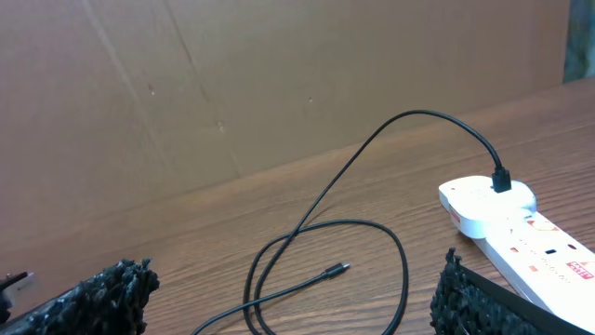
Question: If fog creeps into the image from the top edge, which of the strip @ (521, 236) or the plug @ (502, 177) is swallowed first?
Answer: The plug

Question: Is the strip @ (521, 236) in the direction the gripper goes when it moves left in the camera image?
Answer: No

Question: A gripper heading camera-right to come level with the strip @ (521, 236) halts here. Which error is this, stopped short or overshot?
Answer: Stopped short

Question: In a top-to-bottom list of what's in the photo, would the plug @ (502, 177) be placed after the strip @ (521, 236)?
Answer: No

